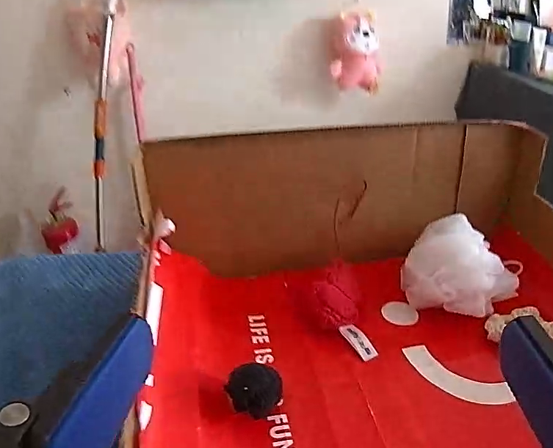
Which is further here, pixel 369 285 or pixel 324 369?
pixel 369 285

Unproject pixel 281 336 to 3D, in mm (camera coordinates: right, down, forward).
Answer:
(3, 89, 352)

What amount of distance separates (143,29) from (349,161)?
1.043 m

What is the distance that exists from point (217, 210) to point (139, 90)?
1001 mm

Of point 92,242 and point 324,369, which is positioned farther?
point 92,242

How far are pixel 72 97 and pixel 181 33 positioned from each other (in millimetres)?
386

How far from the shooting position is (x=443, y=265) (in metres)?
0.341

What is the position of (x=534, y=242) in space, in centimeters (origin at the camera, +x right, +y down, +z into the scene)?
(25.0, 2.1, 39.2)

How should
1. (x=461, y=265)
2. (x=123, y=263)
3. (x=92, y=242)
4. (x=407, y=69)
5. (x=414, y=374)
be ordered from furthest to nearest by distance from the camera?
(x=92, y=242) > (x=407, y=69) > (x=123, y=263) > (x=461, y=265) > (x=414, y=374)

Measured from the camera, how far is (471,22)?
1.305m

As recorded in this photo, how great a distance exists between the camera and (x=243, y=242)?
0.402m

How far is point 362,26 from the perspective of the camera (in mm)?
1207

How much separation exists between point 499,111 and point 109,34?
1151mm

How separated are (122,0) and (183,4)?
0.590 ft

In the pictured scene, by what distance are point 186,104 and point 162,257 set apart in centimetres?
102.2

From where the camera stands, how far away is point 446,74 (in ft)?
4.549

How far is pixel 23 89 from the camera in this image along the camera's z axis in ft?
3.931

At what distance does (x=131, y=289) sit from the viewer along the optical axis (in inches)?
16.11

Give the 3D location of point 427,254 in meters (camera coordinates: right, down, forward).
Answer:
(0.121, 0.026, 0.353)

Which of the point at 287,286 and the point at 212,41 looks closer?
the point at 287,286

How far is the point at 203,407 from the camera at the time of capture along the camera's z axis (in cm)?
27.6

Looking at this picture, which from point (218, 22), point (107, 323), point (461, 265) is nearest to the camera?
point (461, 265)

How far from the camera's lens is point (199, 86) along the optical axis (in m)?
1.286
